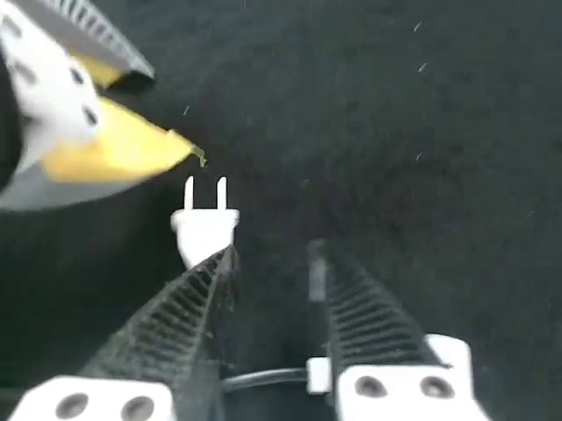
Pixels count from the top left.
spatial distance the surface at (248, 175) to the surface at (453, 248) (cm) ... 9.4
camera range to the surface at (437, 180) (cm) ... 17.8
the surface at (273, 47) depth estimate (cm) ... 18.0
the surface at (475, 270) depth value (cm) ... 17.2
camera range to the surface at (290, 179) (cm) ... 16.8
